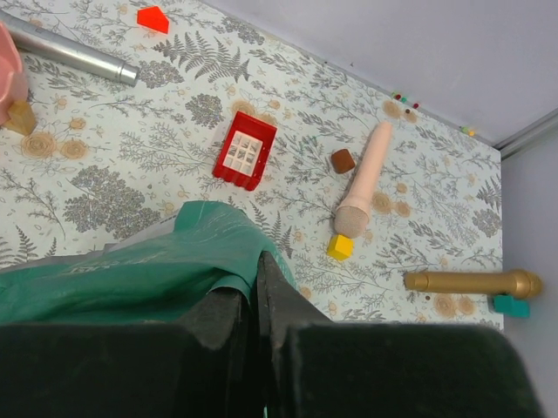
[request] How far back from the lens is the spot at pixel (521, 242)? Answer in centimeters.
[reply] 68.1 centimeters
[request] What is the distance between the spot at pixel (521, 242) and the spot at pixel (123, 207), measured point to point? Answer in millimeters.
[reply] 661 millimeters
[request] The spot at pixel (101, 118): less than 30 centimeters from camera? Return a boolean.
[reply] false
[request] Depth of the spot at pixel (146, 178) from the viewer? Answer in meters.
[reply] 0.488 meters
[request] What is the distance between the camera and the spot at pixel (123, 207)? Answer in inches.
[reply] 18.2 inches
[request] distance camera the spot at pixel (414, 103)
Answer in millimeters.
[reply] 756 millimeters
